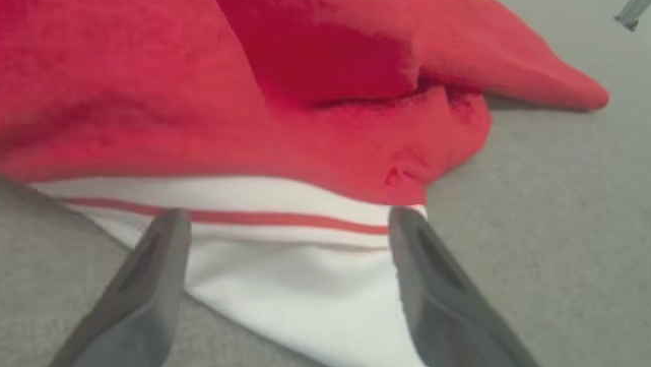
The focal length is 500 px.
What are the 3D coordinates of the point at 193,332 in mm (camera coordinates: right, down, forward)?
(-35, 39, 133)

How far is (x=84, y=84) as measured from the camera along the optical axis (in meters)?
0.116

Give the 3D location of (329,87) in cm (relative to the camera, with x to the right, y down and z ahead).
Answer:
(0.1, -3.8, 20.1)

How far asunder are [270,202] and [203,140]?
0.024 metres

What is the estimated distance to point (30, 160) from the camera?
0.124 meters

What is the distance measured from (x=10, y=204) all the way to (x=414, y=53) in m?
0.153

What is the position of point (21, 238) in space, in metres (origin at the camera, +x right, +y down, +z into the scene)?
(-0.082, 0.015, 0.132)

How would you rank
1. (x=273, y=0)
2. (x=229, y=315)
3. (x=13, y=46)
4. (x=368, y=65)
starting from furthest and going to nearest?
1. (x=368, y=65)
2. (x=273, y=0)
3. (x=229, y=315)
4. (x=13, y=46)

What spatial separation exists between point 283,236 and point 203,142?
0.033 meters

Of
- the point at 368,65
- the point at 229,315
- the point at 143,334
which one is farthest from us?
the point at 368,65

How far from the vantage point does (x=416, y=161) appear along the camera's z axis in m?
0.197

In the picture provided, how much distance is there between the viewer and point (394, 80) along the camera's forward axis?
20.7 centimetres

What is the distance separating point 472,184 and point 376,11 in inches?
3.20

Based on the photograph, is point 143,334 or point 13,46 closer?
point 143,334

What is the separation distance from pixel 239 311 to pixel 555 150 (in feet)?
0.598

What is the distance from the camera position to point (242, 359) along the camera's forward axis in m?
0.134

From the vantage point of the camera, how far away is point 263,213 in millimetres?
134

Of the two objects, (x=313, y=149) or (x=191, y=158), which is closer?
(x=191, y=158)

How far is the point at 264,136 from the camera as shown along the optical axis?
137mm

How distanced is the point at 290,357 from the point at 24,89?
97 mm

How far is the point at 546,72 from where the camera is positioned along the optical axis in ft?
0.914

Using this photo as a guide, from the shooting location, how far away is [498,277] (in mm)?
183
